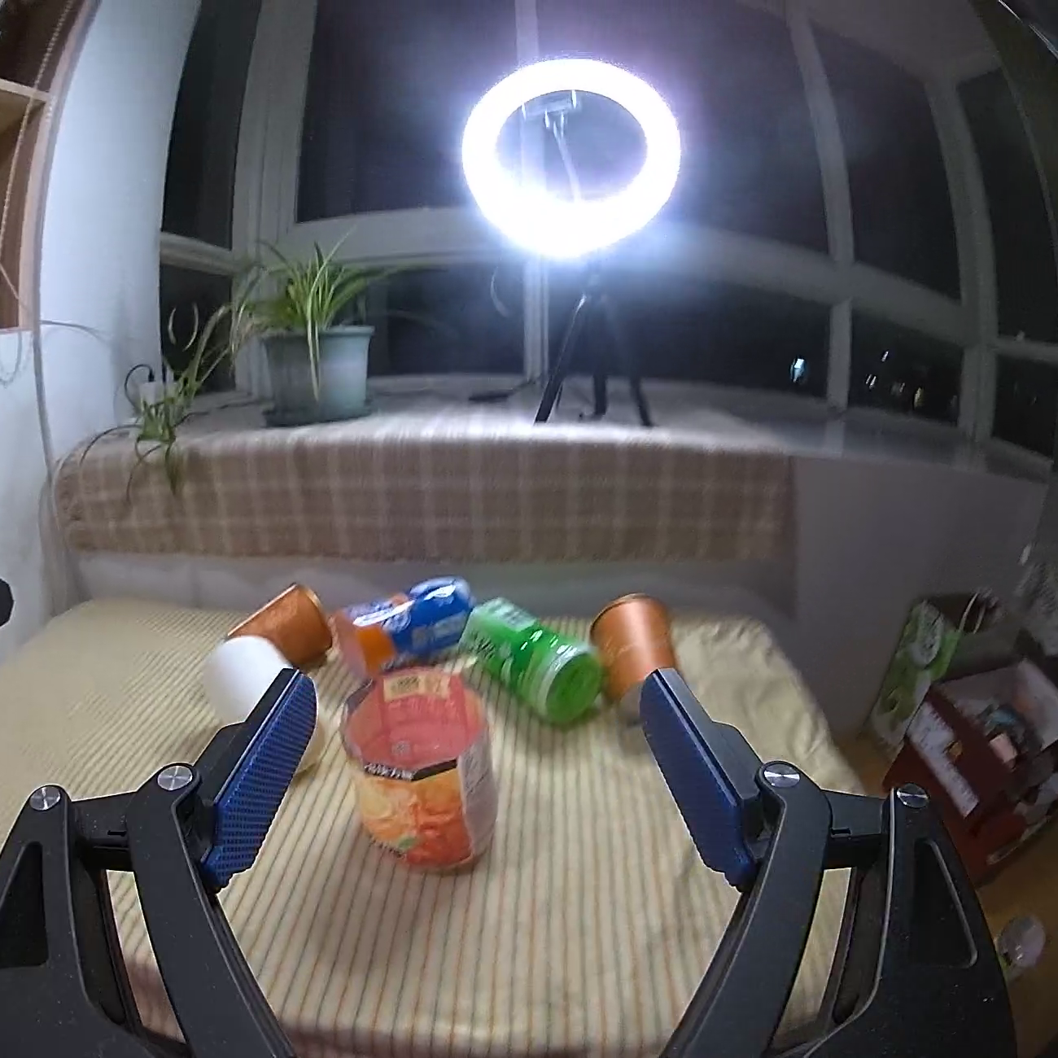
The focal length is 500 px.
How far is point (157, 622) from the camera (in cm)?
50.0
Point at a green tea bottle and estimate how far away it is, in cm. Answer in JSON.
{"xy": [553, 674], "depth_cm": 34.4}
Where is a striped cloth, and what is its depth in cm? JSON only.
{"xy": [580, 934], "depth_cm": 20.1}
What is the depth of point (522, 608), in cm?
54.2
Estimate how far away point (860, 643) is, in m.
0.553
